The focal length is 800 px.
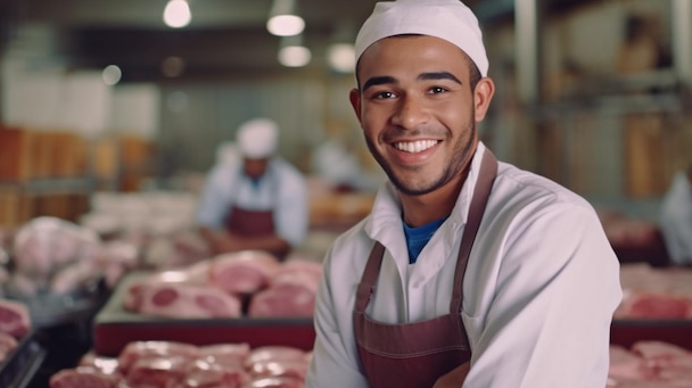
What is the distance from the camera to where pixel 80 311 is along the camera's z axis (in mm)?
3654

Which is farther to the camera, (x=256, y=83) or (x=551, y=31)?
(x=256, y=83)

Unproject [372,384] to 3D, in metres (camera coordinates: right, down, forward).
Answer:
(0.07, 0.49, 2.08)

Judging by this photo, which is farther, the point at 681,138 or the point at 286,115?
the point at 286,115

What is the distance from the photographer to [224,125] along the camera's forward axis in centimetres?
1607

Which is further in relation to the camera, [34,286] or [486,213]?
[34,286]

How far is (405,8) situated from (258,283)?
7.13 ft

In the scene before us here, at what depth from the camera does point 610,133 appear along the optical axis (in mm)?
7994

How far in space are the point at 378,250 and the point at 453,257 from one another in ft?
0.96

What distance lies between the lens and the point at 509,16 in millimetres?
11079

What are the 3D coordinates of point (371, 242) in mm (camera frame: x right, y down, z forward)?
(69, 132, 2166)

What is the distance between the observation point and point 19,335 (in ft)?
10.1

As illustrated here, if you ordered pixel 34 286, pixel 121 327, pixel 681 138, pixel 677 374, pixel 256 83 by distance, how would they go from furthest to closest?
pixel 256 83
pixel 681 138
pixel 34 286
pixel 121 327
pixel 677 374

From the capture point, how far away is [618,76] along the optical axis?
7.70 metres

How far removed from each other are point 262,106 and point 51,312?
41.5 ft

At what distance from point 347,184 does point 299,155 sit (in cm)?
445

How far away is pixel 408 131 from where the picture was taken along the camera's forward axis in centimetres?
179

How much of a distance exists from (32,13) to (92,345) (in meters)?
6.87

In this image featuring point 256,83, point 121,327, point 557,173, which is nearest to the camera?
point 121,327

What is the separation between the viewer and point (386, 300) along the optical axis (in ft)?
6.60

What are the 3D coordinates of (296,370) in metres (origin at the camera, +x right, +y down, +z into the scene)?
(-0.17, 0.62, 2.81)

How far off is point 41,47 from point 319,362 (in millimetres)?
9829

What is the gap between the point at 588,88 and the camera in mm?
6642
